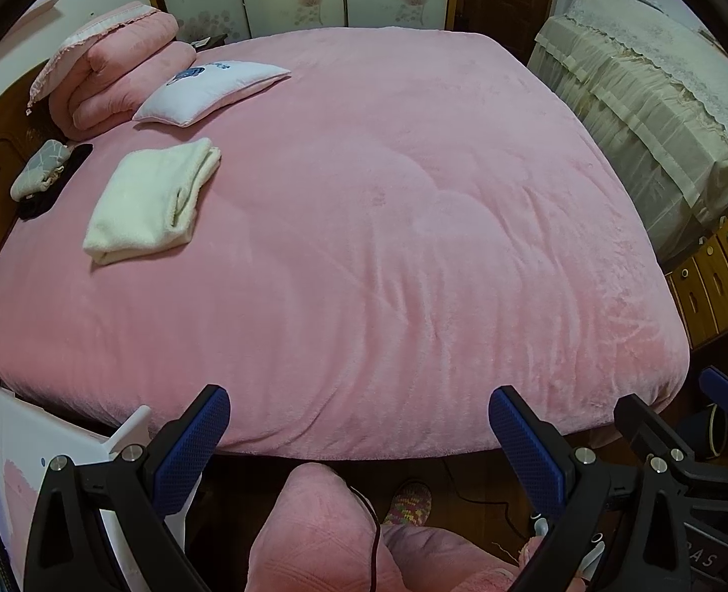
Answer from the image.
<question>Compare the surface at (399, 372) with the surface at (391, 161): which one is closer to the camera?</question>
<answer>surface at (399, 372)</answer>
<question>Determine whether the surface at (275, 48) or the surface at (575, 184) is closer to the camera.</question>
<answer>surface at (575, 184)</answer>
<question>So is the surface at (522, 368) further from the camera than 24 cm, would you say?</question>
<answer>Yes.</answer>
<question>From where the camera stands, is the surface at (413, 110) or the surface at (376, 293) closer?</question>
<answer>surface at (376, 293)</answer>
